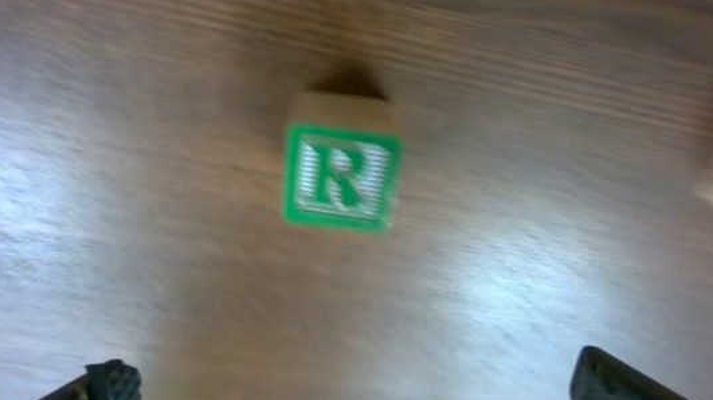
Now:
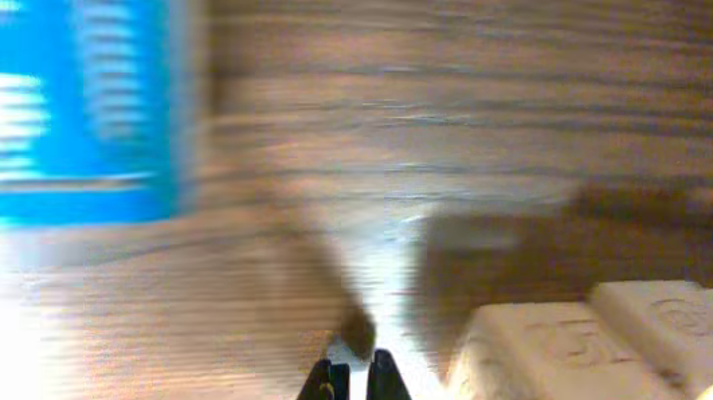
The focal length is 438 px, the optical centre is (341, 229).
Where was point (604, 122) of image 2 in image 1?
out of view
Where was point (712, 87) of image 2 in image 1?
out of view
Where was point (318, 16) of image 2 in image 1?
out of view
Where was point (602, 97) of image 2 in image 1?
out of view
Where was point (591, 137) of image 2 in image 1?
out of view
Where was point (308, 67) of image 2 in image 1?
out of view
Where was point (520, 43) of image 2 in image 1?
out of view
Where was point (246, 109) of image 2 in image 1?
out of view
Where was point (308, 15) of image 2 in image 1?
out of view
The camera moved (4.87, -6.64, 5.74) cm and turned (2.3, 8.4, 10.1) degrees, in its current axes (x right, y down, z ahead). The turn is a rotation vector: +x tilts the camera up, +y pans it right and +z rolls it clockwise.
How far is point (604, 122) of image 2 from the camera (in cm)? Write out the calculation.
Same point in image 1: out of view, so can't triangulate
Depth: about 8.5 cm
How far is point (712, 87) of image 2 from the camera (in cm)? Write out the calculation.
Same point in image 1: out of view, so can't triangulate
Depth: about 8.6 cm
